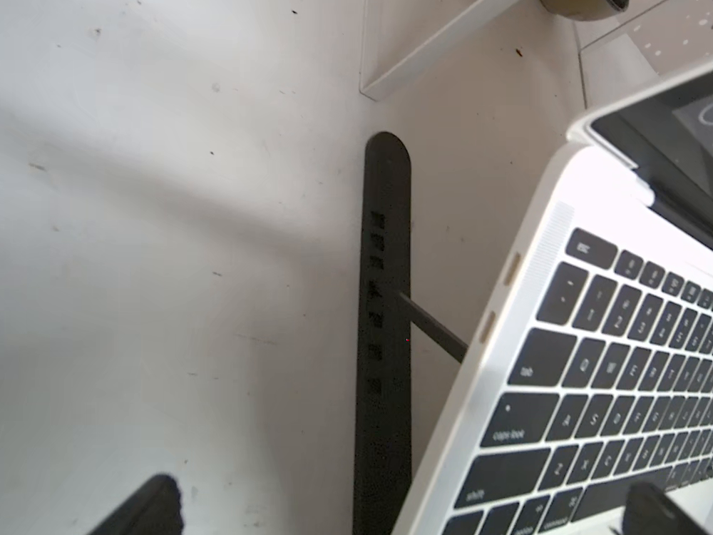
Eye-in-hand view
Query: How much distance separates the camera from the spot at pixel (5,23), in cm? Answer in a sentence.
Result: The spot at pixel (5,23) lies at roughly 15.9 cm from the camera.
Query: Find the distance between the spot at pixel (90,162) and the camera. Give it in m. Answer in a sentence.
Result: The distance from the camera to the spot at pixel (90,162) is 0.167 m.
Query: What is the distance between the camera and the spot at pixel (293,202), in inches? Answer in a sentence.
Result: From where the picture was taken, the spot at pixel (293,202) is about 8.4 in away.
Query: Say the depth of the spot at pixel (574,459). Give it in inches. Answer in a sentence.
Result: The spot at pixel (574,459) sits 6.6 in from the camera.
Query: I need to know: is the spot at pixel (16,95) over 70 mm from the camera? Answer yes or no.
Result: yes
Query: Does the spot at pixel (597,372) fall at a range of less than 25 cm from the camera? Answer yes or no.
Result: yes
